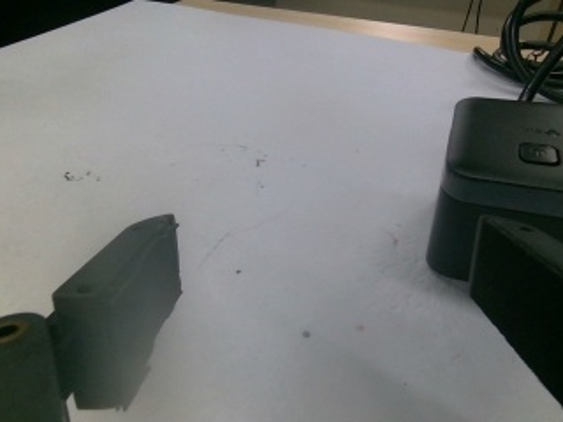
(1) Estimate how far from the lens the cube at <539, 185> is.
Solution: approx. 12.3 cm
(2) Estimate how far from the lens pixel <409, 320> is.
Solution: approx. 15.3 cm
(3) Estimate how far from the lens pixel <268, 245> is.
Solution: approx. 19.4 cm
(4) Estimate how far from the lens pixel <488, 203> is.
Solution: approx. 13.4 cm
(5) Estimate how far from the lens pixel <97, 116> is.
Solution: approx. 32.3 cm
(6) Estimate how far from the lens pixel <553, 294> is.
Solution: approx. 6.9 cm
